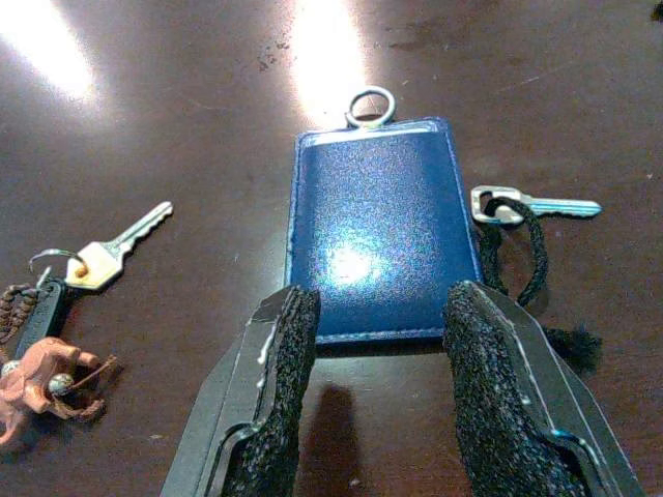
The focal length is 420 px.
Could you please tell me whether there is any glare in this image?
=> Yes, bright glare from overhead lights.
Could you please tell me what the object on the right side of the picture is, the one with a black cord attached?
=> It is a silver-coloured metal key with a black cord looped through it.
From pixel (x=232, y=371), how far is the blue key holder seen at (x=373, y=229)?
=> Approximately 9.4 cm.
More than 7.5 cm between the camera and the blue key holder seen at (x=373, y=229)?
=> Yep
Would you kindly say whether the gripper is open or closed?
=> The gripper is open, with a clear gap between its two fingers.
